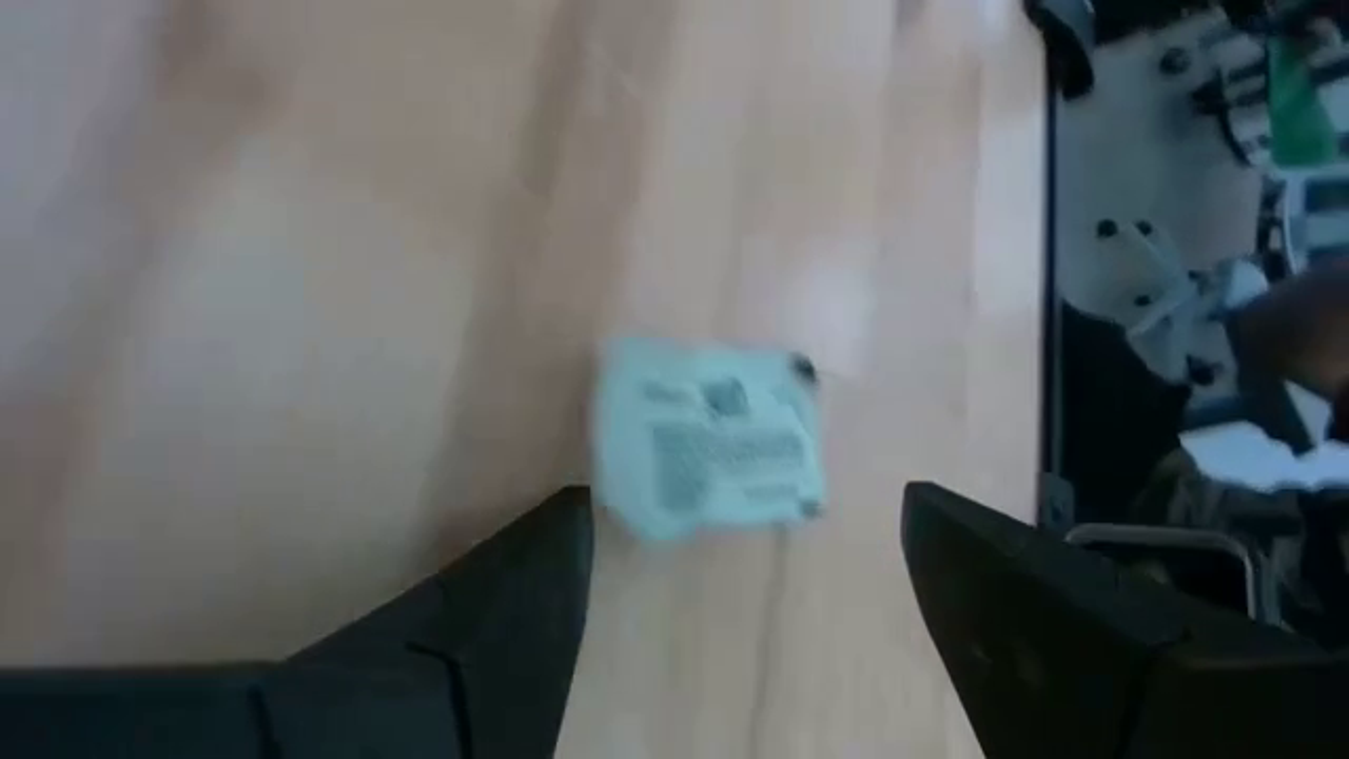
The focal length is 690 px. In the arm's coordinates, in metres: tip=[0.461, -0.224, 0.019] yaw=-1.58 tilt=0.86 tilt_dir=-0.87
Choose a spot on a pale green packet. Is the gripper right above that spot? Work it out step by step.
Pale green packet: at (705, 424)
Where the gripper would land: (722, 505)
Gap right in the picture: about -0.003 m
Gap up in the picture: about 0.013 m
Picture right, in the arm's axes = (cos(yaw), sin(yaw)) = (cos(-1.58), sin(-1.58)) = (-0.009, -1.000)
Picture up, in the arm's axes = (-sin(yaw), cos(yaw)) = (1.000, -0.009)
Move = gap right * picture right + gap up * picture up = -0.003 * (-0.009, -1.000) + 0.013 * (1.000, -0.009) = (0.013, 0.003) m
Goal = tip + move = (0.461, -0.224) + (0.013, 0.003) = (0.474, -0.221) m
Distance to move = sqrt(0.013^2 + 0.003^2) = 0.013 m
Lined up (within 0.02 m)? 0.013 < 0.02, so yes
